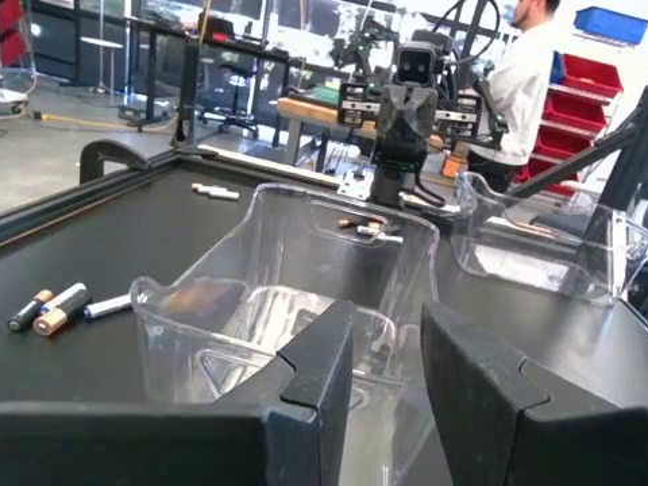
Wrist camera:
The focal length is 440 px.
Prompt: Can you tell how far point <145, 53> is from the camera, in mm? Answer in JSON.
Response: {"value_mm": 3670}

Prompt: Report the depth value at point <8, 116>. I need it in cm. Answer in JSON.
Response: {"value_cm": 319.8}

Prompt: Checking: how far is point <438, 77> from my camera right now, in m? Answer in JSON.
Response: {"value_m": 0.514}

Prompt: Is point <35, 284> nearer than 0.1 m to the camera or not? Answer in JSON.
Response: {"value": false}

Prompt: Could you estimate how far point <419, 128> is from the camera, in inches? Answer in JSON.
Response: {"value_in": 20.2}

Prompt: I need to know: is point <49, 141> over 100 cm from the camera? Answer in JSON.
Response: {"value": true}

